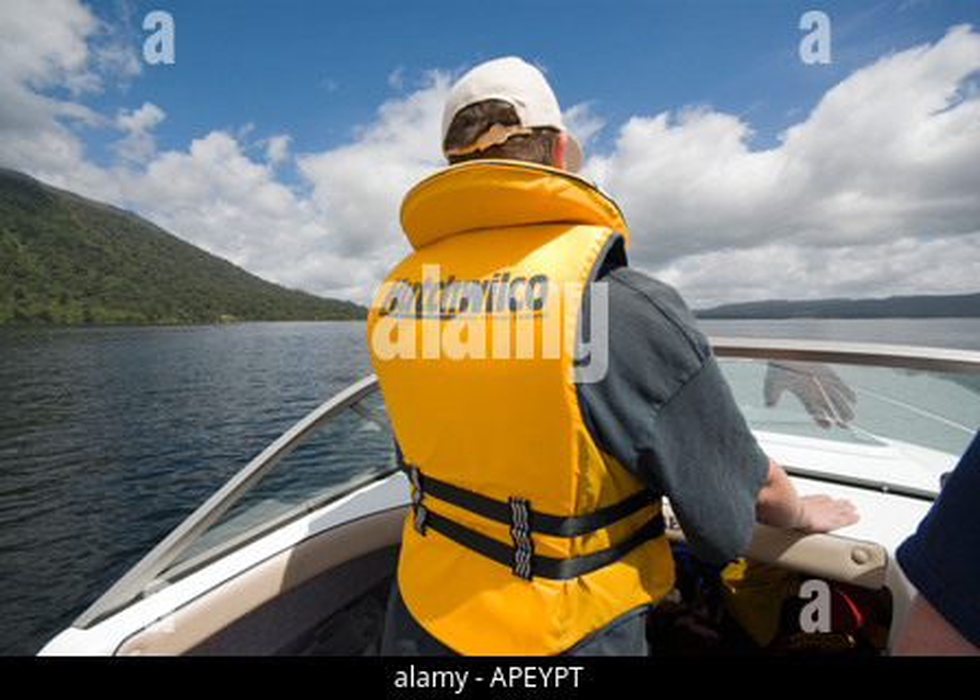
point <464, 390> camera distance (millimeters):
781
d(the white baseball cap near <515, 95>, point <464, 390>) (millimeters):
459
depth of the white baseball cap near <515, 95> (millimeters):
862
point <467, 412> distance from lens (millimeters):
779
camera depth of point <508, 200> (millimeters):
815
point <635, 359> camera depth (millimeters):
690
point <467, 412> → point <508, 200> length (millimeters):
310
